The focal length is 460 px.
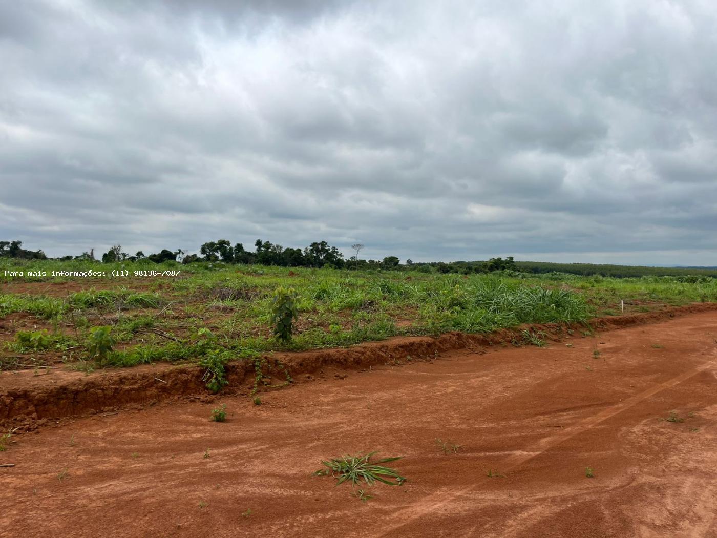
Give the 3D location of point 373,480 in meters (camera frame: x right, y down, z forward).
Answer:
(0.12, 1.64, 3.56)

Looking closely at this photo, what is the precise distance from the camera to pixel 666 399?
5.92 m

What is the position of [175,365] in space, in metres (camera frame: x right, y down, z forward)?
(-2.39, 1.27, 6.02)

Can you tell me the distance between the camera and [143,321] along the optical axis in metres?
7.87

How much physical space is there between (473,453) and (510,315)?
22.3 feet

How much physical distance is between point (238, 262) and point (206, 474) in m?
23.2

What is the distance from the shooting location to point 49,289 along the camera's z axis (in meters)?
11.0

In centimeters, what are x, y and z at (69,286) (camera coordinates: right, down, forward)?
(-731, 43, 1164)

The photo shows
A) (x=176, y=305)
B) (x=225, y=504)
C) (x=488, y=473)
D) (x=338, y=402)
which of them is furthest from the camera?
(x=176, y=305)

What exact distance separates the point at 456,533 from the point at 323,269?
19.7 meters

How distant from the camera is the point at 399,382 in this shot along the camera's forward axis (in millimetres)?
6609

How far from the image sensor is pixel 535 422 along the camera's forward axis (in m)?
5.00

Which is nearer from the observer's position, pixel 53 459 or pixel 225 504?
pixel 225 504

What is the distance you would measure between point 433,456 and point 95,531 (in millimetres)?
2592

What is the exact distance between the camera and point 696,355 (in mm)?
8719

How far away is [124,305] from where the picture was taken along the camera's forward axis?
919 centimetres

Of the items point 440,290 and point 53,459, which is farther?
point 440,290

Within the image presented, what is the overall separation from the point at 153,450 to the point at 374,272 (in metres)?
17.4

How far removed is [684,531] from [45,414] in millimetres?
5779

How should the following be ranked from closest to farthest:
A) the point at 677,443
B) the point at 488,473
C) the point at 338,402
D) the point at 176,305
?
1. the point at 488,473
2. the point at 677,443
3. the point at 338,402
4. the point at 176,305

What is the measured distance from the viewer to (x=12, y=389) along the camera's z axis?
16.1 feet

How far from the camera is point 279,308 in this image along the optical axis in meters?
6.89

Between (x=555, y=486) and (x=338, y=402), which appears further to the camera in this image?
(x=338, y=402)
